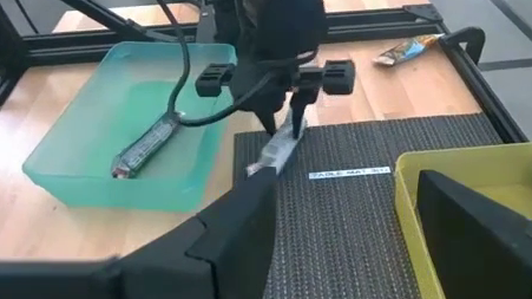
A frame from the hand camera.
If the end effector travels 550 millimeters straight along where it's pointed, does it stop short of the yellow tray @ (x=524, y=175)?
Answer:
no
how far is the yellow tray @ (x=524, y=175) off the gripper centerline, left or right?
Answer:
237 millimeters right
